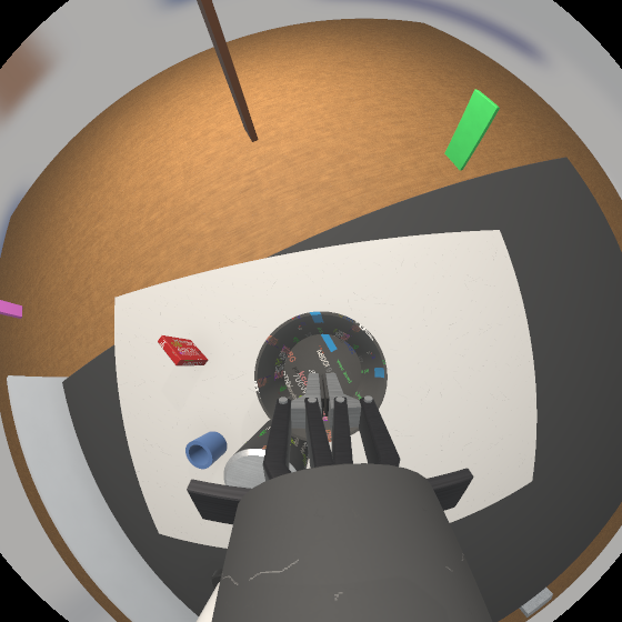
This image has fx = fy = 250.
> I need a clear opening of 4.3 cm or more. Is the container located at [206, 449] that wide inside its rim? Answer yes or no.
No.
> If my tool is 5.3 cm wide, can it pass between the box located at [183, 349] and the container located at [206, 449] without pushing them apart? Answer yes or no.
Yes.
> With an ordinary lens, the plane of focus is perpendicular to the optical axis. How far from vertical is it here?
79°.
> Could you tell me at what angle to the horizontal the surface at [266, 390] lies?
85°.
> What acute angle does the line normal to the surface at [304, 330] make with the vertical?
79°.
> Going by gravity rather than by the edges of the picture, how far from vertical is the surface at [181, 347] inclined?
0°.
